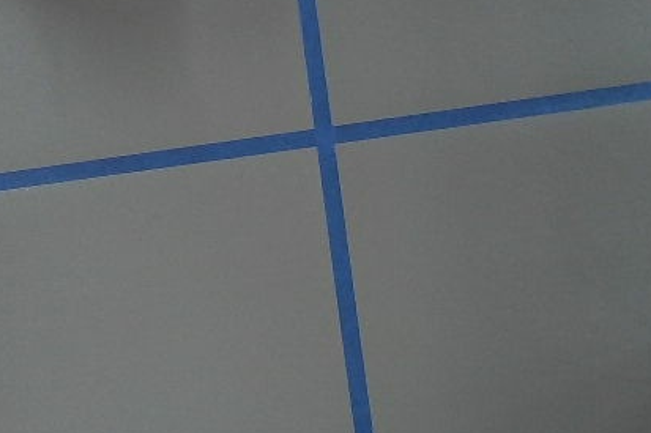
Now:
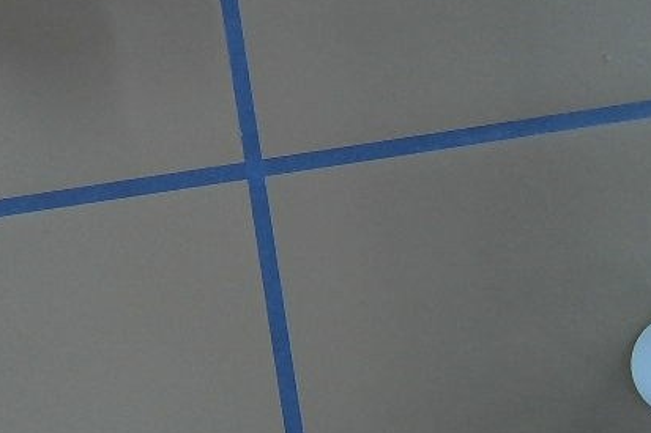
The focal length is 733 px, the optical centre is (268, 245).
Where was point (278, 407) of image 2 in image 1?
[343, 379]
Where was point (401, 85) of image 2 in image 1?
[478, 51]
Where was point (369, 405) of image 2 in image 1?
[438, 381]
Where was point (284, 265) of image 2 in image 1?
[353, 235]
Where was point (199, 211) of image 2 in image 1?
[267, 179]
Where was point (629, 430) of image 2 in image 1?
out of view
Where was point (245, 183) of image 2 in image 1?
[314, 150]
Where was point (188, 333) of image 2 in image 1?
[253, 302]
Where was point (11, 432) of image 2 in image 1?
[75, 396]
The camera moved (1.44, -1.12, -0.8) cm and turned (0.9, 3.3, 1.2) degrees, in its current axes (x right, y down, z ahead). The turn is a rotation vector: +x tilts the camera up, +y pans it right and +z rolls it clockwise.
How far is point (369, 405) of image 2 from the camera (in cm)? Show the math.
Match in image 1: (438, 381)
Lens distortion: small
Corrected for the turn = (438, 381) rotated by (-0.9, -3.3, -1.2) degrees = (397, 388)
Parallax in x = 397 - 369 = 28 px
Pixels from centre = 397 - 268 = 129 px
Depth = (focal length × move right - pixels from centre × move ahead) / parallax = (733 × 1.44 - 129 × (-0.8)) / 28 = (1055.52 - (-103.2)) / 28 = 1158.72 / 28 = 41.4 cm
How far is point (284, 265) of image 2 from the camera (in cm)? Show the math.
Match in image 1: (353, 235)
Lens distortion: small
Corrected for the turn = (353, 235) rotated by (-0.9, -3.3, -1.2) degrees = (310, 245)
Parallax in x = 310 - 284 = 26 px
Pixels from centre = 310 - 268 = 42 px
Depth = (focal length × move right - pixels from centre × move ahead) / parallax = (733 × 1.44 - 42 × (-0.8)) / 26 = (1055.52 - (-33.6)) / 26 = 1089.12 / 26 = 41.9 cm
